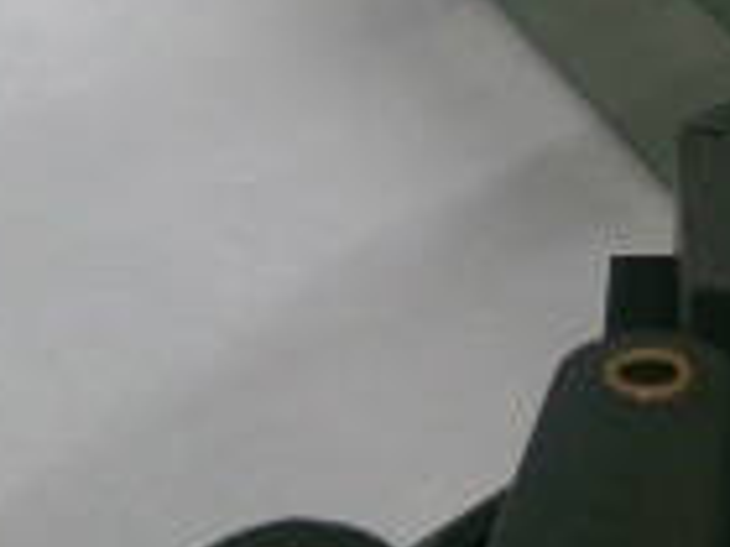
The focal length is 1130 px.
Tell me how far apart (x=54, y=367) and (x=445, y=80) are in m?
0.054

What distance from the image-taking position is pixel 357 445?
0.117 metres

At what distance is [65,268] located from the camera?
126 mm

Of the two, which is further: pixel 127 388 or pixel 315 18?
pixel 315 18

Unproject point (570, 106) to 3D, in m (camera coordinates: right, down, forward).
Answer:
(0.025, -0.021, 0.137)

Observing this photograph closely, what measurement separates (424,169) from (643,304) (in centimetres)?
5.2

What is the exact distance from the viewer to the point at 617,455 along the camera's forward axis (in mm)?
64

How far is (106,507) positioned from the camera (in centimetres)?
11.4

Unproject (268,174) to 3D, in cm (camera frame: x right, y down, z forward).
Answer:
(-1.0, -1.1, 13.2)

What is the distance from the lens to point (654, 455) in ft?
0.207

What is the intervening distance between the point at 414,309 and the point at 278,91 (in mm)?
33

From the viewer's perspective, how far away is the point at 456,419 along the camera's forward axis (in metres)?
0.118

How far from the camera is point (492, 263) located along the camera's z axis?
0.416ft

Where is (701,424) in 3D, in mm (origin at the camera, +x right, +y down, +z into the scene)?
(20, 9, 65)

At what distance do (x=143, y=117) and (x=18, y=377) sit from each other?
0.032 m

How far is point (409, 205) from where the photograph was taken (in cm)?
13.0

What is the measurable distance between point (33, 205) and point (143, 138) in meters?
0.013

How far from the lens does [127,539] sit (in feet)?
0.370

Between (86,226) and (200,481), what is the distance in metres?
0.031
